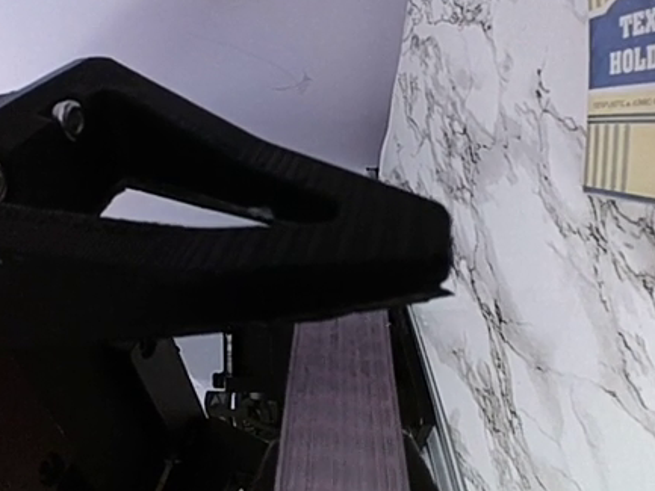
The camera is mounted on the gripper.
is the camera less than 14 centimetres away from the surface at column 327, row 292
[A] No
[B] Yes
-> B
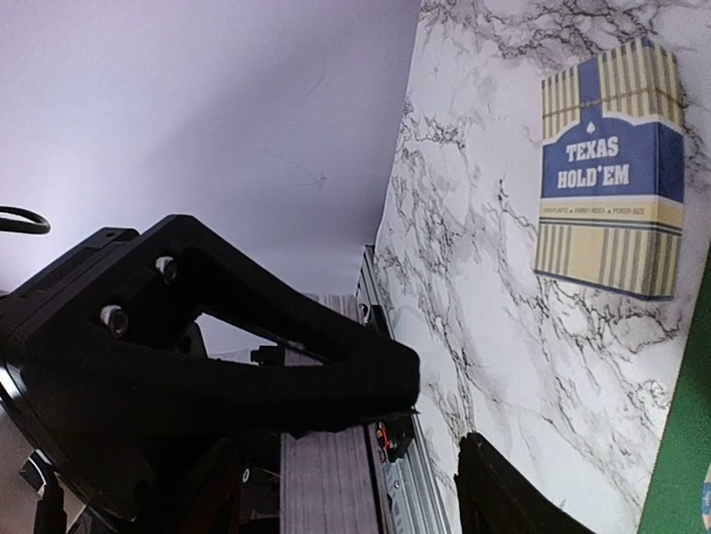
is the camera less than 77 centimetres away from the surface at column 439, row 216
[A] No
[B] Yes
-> B
